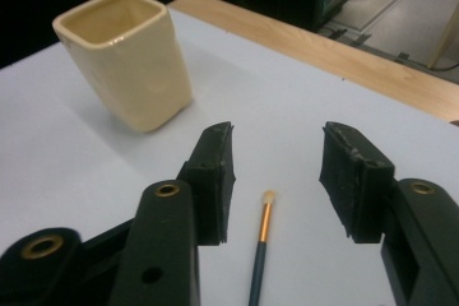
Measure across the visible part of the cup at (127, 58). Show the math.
Actual size ≈ 9.8 cm
Opposite edges: (90, 83), (174, 28)
Size in pixels = sqrt((174 - 90)^2 + (83 - 28)^2) = 100 px
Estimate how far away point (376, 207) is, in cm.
7.9
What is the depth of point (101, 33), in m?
0.277
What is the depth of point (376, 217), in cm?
8.0
